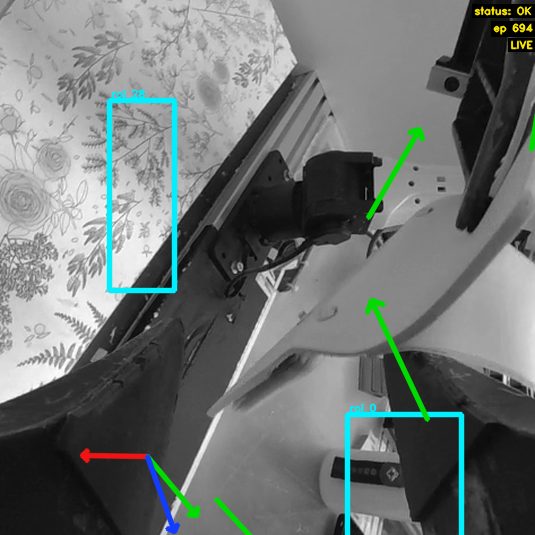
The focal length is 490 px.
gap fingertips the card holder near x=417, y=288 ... 4.6 centimeters
